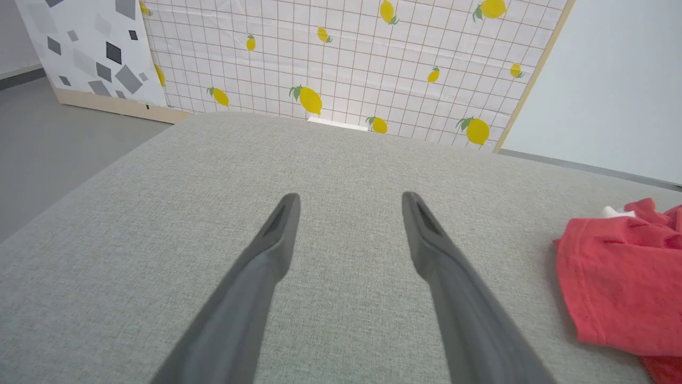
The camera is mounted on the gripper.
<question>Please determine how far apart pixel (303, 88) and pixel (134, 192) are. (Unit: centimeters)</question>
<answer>70.7 centimeters</answer>
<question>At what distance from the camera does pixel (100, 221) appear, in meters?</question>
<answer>0.221 meters</answer>
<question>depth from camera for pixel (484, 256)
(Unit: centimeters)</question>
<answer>22.4 centimeters</answer>
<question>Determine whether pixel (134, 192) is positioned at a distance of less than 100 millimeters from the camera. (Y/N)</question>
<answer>N</answer>
